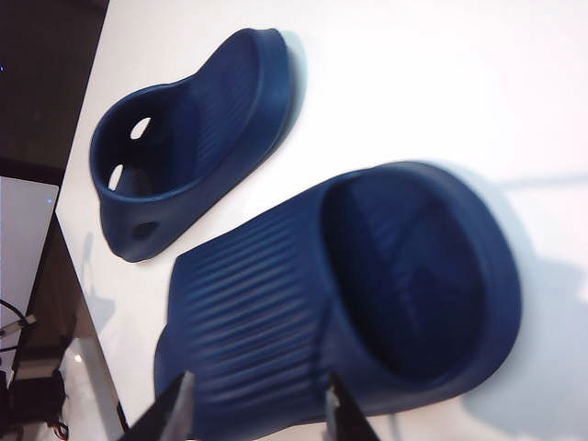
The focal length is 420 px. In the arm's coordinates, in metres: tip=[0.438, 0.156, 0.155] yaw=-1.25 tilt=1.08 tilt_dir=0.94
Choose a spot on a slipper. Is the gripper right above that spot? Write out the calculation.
Slipper: at (377, 279)
Going straight down, the gripper lands at: (451, 366)
Error right in the picture ≈ -0.031 m
Error up in the picture ≈ 0.033 m
Picture right, in the arm's axes = (cos(yaw), sin(yaw)) = (cos(-1.25), sin(-1.25)) = (0.315, -0.949)
Picture up, in the arm's axes = (-sin(yaw), cos(yaw)) = (0.949, 0.315)
Move = error right · picture right + error up · picture up = -0.031 · (0.315, -0.949) + 0.033 · (0.949, 0.315) = (0.022, 0.040) m
Target = tip + move = (0.438, 0.156) + (0.022, 0.040) = (0.460, 0.196) m
Distance to move = √(0.022² + 0.040²) = 0.046 m
Lined up (within 0.02 m)? 0.046 ≥ 0.02, so no
